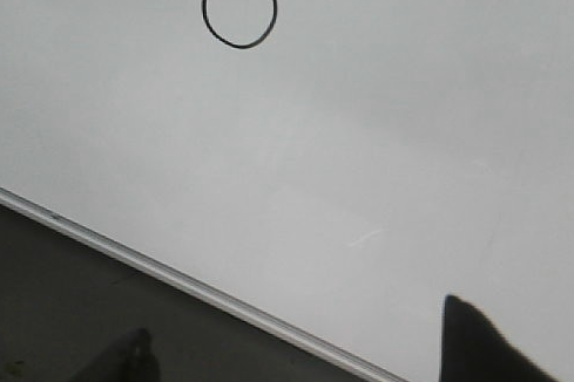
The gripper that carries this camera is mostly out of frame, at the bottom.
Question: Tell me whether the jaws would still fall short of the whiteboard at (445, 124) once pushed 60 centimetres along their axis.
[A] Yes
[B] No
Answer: B

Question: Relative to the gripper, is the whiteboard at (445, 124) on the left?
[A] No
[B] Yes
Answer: A

